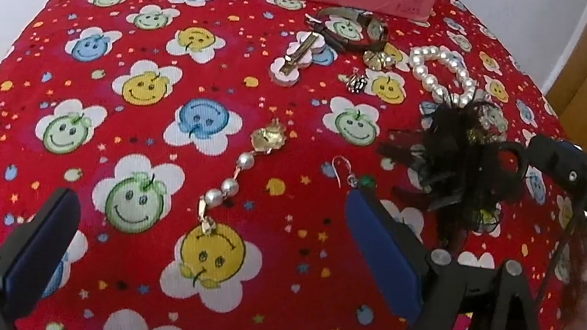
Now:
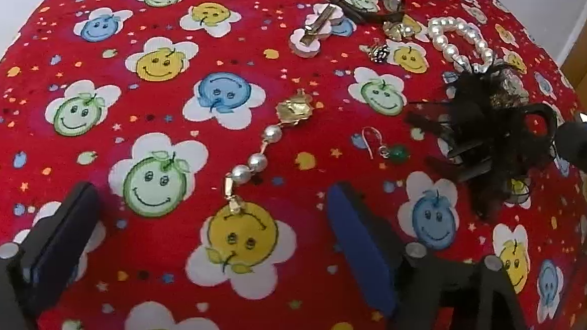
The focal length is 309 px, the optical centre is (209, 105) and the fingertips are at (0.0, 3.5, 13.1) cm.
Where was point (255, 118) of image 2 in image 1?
[231, 144]
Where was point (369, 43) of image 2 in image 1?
[348, 73]
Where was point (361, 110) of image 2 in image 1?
[333, 140]
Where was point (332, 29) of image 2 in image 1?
[313, 58]
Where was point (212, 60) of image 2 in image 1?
[194, 86]
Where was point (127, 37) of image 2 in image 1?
[115, 59]
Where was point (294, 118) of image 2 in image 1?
[267, 146]
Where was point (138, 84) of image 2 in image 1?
[123, 106]
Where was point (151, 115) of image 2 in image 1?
[134, 138]
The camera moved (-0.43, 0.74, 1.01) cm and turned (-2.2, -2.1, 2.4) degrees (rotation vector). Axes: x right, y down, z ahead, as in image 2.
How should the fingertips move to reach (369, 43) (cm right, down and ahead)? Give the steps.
In image 1: (348, 73)
Lens distortion: too large to triangulate
Depth by eye ≈ 18.7 cm
Right of the camera ≈ 10.8 cm
Down from the camera ≈ -4.2 cm
Offset = (right, down, depth) - fingertips = (10.8, -4.2, 18.7) - (0.0, 3.5, 13.1) = (10.8, -7.7, 5.6) cm
Between the fingers? no
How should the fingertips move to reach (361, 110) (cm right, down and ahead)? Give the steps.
In image 1: (333, 140)
Lens distortion: too large to triangulate
Depth by eye ≈ 14.6 cm
Right of the camera ≈ 7.8 cm
Down from the camera ≈ 0.3 cm
Offset = (right, down, depth) - fingertips = (7.8, 0.3, 14.6) - (0.0, 3.5, 13.1) = (7.8, -3.2, 1.5) cm
Between the fingers? no
